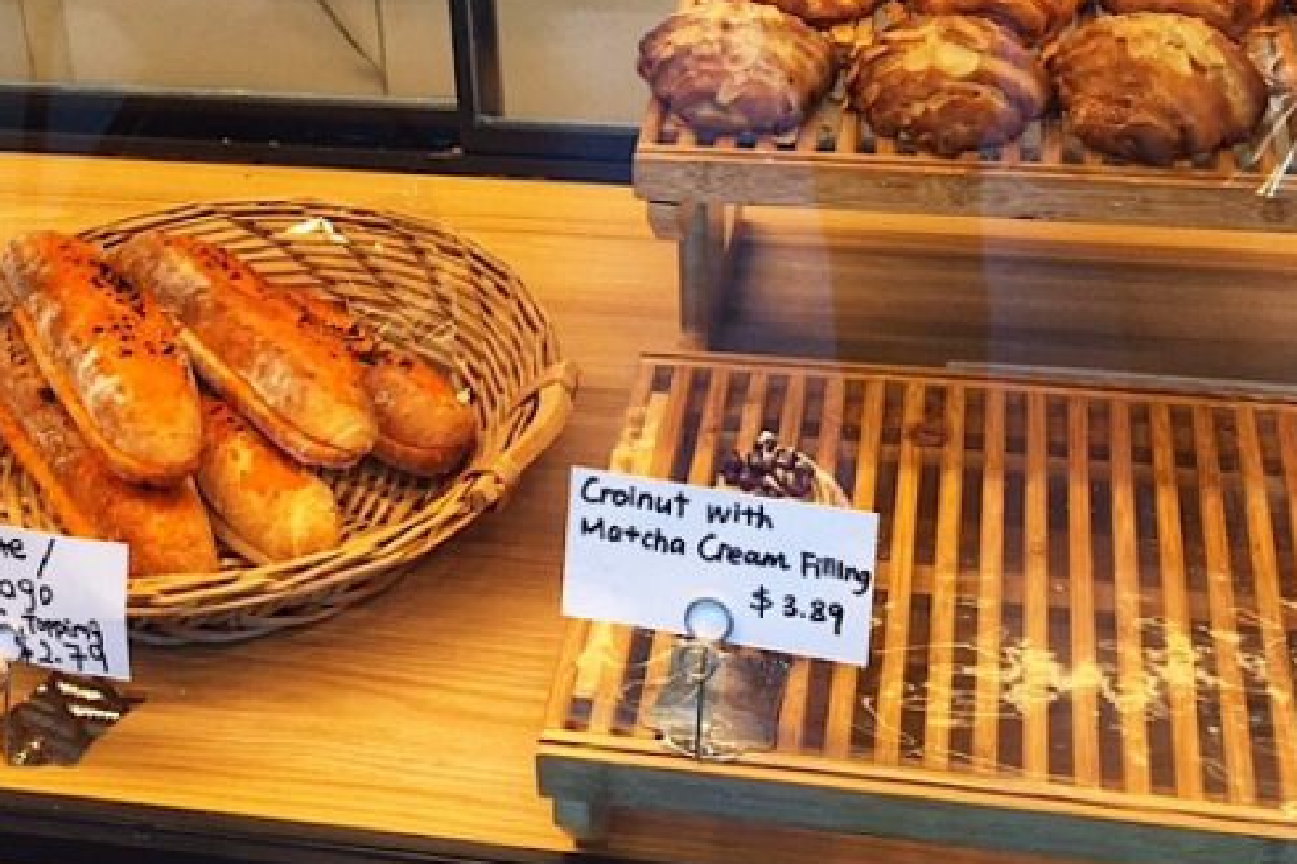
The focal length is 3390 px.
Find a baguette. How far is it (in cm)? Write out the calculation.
Location: (260, 350)
Edges: (141, 236), (368, 453)
Size in the image = sqrt((368 - 141)^2 + (453 - 236)^2) = 314 px
True size ≈ 11.7 cm
Depth = focal length * true size / size in the image = 3390 * 11.7 / 314 = 126.3 cm
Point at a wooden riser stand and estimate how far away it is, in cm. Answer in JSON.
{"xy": [1147, 194], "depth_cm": 117.7}
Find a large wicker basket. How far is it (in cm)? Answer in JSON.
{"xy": [289, 252], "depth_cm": 139.1}
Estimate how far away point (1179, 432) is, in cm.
122.3
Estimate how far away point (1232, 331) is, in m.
1.336
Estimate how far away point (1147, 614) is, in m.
1.136
